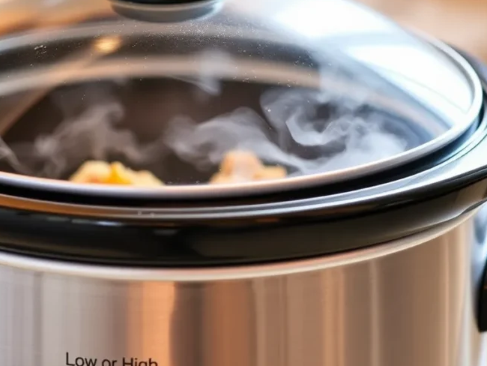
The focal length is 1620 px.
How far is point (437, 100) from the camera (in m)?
0.64
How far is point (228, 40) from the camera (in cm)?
63.8
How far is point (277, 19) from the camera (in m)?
0.65
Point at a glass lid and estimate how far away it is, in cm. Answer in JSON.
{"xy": [171, 82], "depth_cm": 63.5}
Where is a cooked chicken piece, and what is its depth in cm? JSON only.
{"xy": [113, 175], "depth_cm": 67.5}
